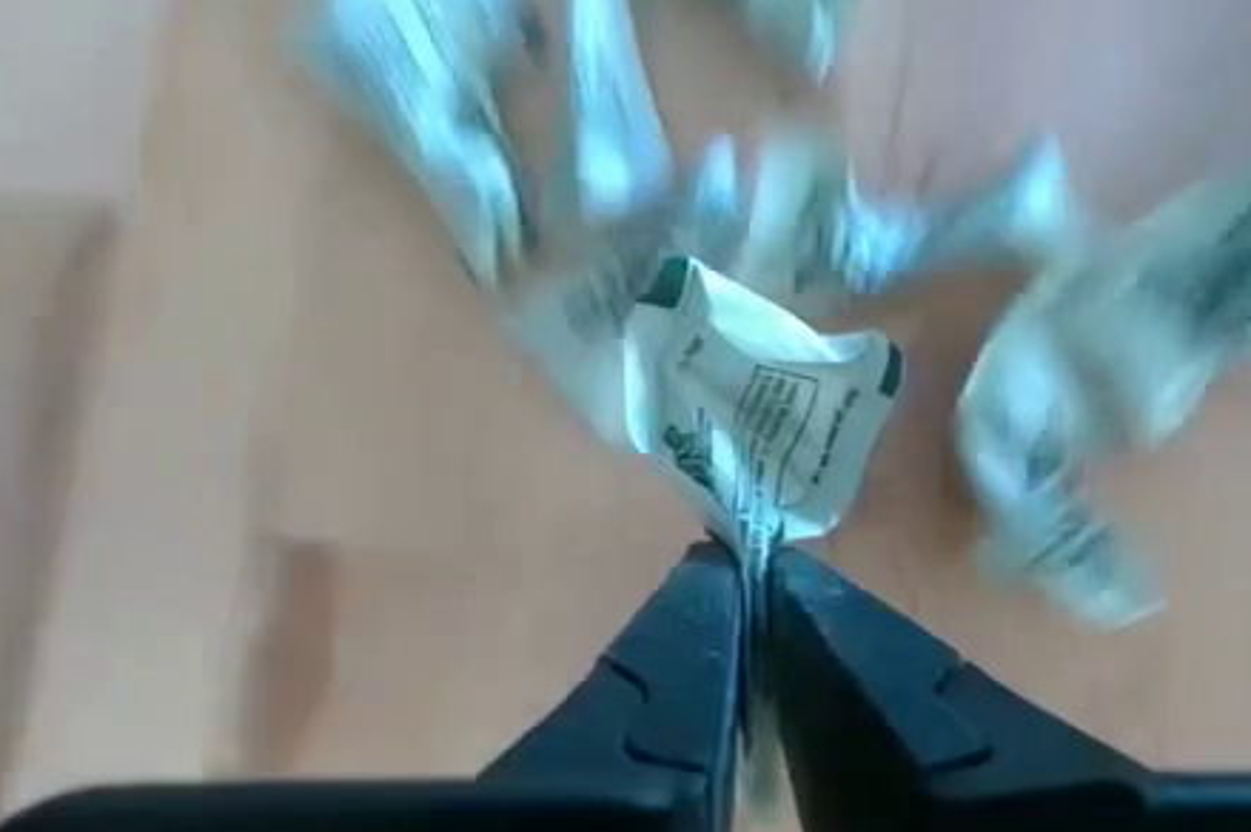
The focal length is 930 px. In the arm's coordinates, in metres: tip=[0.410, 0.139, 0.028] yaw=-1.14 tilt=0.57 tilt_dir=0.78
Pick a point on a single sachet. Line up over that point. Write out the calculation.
Single sachet: at (762, 417)
Going straight down, the gripper lands at: (785, 581)
Offset right in the picture ~ 0.001 m
Offset up in the picture ~ 0.019 m
Picture right, in the arm's axes = (cos(yaw), sin(yaw)) = (cos(-1.14), sin(-1.14)) = (0.418, -0.909)
Picture up, in the arm's axes = (-sin(yaw), cos(yaw)) = (0.909, 0.418)
Move = offset right * picture right + offset up * picture up = 0.001 * (0.418, -0.909) + 0.019 * (0.909, 0.418) = (0.018, 0.007) m
Goal = tip + move = (0.410, 0.139) + (0.018, 0.007) = (0.428, 0.146) m
Distance to move = sqrt(0.018**2 + 0.007**2) = 0.019 m
Lined up before moving (within 0.02 m)? 0.019 < 0.02, so yes
